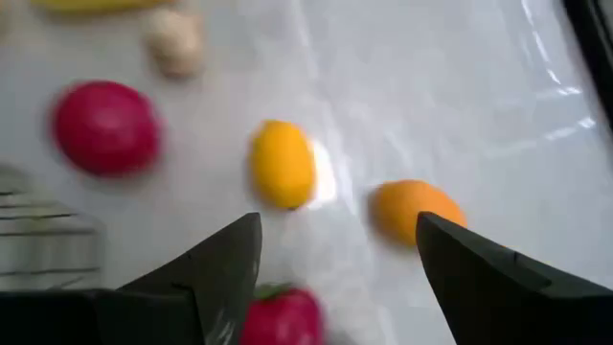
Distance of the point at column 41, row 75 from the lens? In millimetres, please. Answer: Somewhere near 249 millimetres.
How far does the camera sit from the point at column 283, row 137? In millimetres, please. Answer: About 223 millimetres from the camera.
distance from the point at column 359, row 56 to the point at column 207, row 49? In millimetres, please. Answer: Just about 139 millimetres.
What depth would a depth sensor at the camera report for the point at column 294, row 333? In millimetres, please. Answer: That's 183 millimetres.
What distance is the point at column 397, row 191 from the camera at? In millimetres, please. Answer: Close to 244 millimetres.
